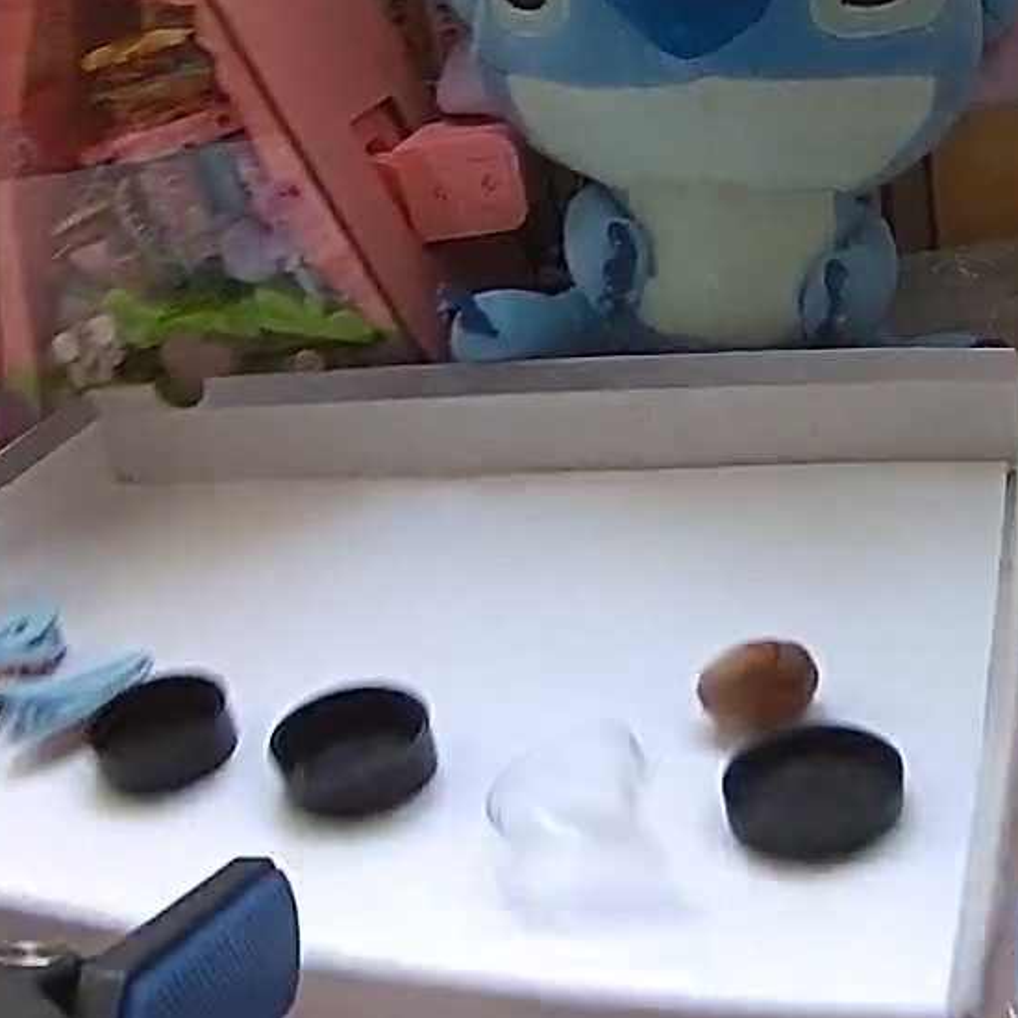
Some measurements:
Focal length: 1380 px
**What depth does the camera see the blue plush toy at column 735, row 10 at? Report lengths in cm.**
34.1

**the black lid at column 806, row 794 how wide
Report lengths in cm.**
3.3

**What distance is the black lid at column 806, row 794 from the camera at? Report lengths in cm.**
25.0

